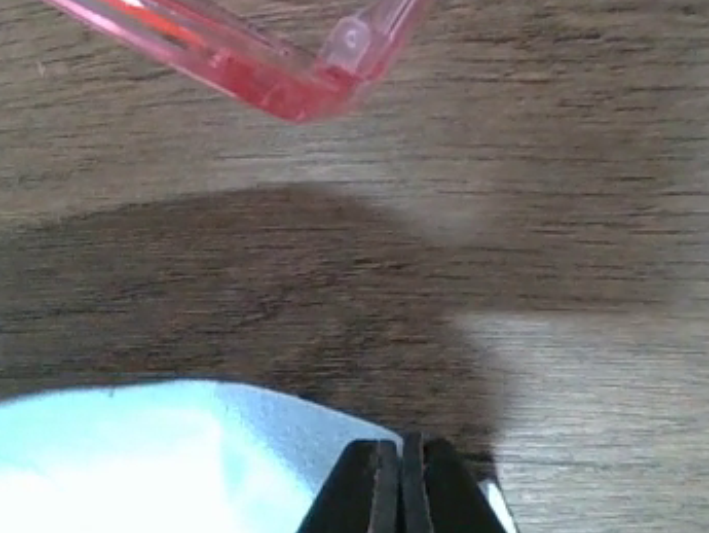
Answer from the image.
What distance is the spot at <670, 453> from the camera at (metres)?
0.120m
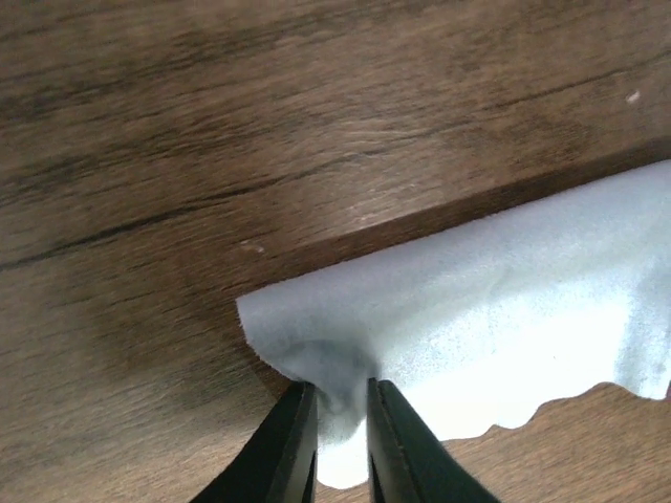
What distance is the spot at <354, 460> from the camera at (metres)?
0.103m
